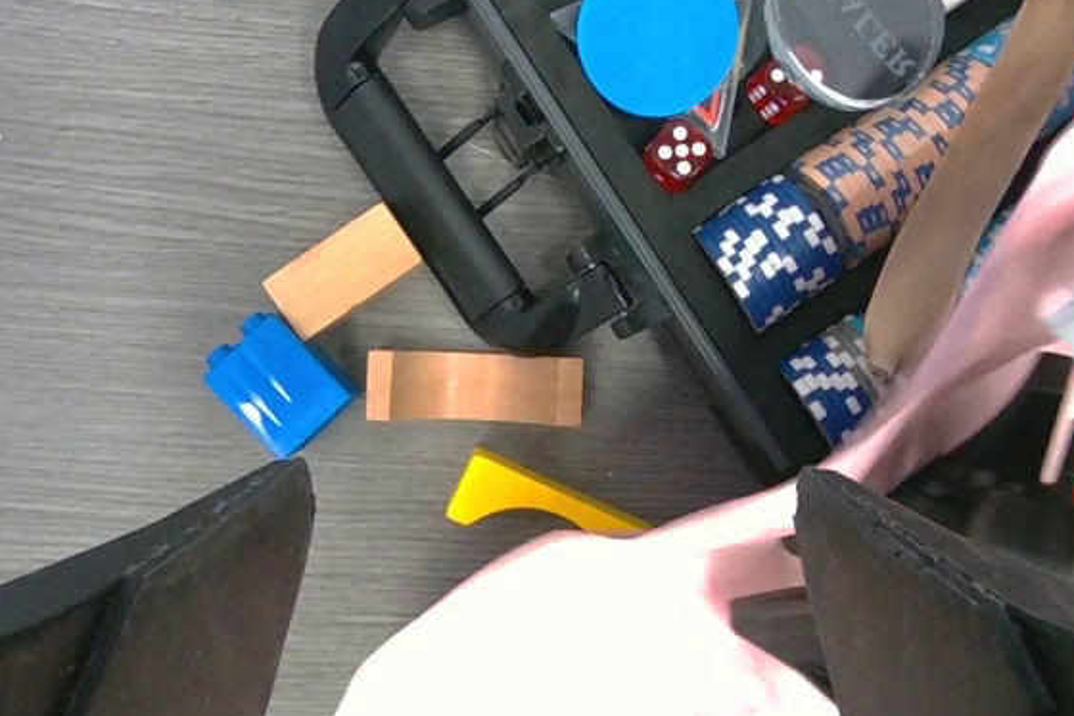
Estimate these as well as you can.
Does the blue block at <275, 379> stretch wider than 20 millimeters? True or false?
True.

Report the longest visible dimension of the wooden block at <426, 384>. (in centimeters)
That's around 7.5 centimeters.

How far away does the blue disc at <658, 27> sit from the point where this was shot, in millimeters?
Roughly 255 millimeters from the viewpoint.

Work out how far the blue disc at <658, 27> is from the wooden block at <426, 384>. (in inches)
5.6 inches or so.

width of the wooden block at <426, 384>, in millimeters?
24 millimeters, roughly.

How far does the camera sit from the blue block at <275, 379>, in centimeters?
That's 27.6 centimeters.

